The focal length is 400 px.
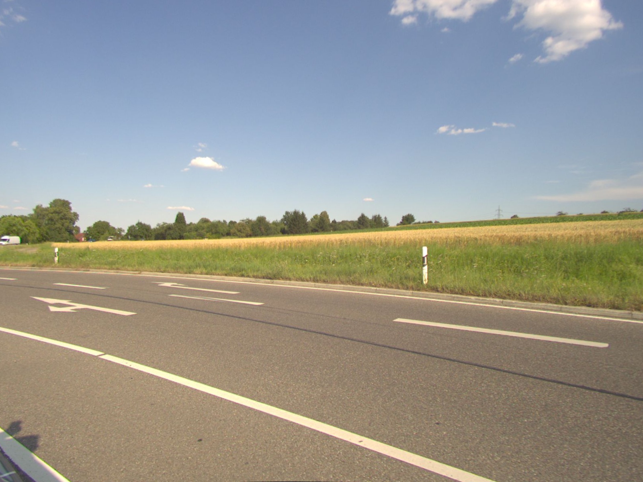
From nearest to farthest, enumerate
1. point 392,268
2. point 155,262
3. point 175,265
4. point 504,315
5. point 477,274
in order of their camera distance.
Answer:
point 504,315 < point 477,274 < point 392,268 < point 175,265 < point 155,262

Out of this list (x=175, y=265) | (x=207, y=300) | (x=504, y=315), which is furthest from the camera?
(x=175, y=265)

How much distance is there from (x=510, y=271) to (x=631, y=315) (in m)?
4.59

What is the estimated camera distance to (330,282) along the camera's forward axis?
1142cm

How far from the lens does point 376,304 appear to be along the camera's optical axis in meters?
8.52

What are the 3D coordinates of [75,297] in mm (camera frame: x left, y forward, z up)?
(6561, 10260, -1469)

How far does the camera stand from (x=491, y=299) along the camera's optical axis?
8.41m

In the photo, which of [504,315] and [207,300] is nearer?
[504,315]

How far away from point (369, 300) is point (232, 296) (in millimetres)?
3393

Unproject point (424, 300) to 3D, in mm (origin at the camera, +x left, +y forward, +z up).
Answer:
(-2253, 8997, -1269)

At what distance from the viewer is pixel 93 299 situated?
382 inches

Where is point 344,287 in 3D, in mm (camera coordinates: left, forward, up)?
(-598, 10828, -1207)

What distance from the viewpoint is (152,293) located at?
430 inches

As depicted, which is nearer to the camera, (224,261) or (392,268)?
(392,268)

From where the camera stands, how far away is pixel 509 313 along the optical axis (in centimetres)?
742

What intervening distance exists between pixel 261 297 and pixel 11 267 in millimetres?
20017

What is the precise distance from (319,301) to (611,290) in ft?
19.0

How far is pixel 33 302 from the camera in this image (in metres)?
9.44

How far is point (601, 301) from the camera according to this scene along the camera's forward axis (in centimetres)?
743

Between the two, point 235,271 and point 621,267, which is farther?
point 235,271

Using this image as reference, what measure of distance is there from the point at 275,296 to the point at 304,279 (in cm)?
219

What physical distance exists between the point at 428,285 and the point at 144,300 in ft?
22.6

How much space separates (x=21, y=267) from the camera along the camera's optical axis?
2126 cm
